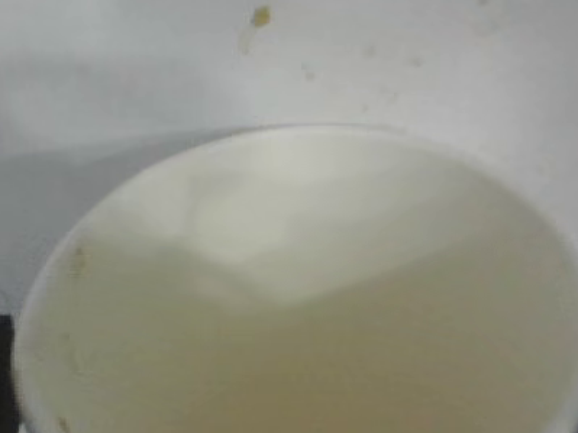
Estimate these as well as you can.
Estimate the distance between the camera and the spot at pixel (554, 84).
roughly 5.3 in
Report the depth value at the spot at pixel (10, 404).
roughly 4.7 in
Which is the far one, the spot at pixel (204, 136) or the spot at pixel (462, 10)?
the spot at pixel (204, 136)
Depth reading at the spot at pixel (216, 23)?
roughly 5.4 in
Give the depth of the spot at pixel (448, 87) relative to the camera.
roughly 5.4 in
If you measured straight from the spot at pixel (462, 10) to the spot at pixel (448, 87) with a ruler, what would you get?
roughly 0.6 in
